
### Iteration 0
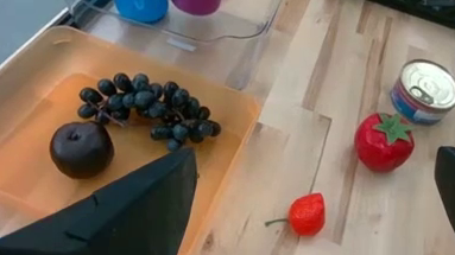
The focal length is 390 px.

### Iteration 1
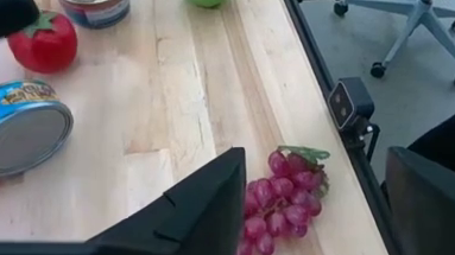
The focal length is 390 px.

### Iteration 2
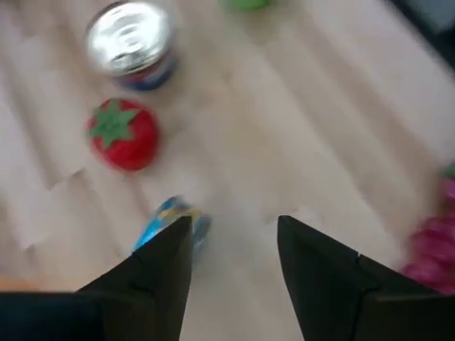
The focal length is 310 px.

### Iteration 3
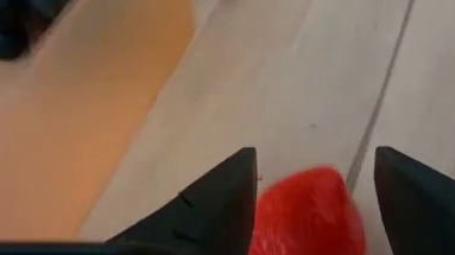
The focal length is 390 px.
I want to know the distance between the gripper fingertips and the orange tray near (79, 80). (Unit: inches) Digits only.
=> 3.0
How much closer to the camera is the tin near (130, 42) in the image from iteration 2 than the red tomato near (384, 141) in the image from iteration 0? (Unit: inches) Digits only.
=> 4.9
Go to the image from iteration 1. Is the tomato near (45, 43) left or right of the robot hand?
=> left
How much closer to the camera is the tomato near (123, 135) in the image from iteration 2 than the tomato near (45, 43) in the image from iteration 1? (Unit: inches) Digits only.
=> 5.1
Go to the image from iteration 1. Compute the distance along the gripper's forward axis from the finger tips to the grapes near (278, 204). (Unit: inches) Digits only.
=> 7.5
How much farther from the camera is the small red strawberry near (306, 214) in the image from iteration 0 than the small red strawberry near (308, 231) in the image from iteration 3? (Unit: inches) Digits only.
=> 10.6
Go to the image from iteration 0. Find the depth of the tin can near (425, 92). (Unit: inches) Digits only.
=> 19.8
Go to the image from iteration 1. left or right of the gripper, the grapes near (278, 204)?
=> left
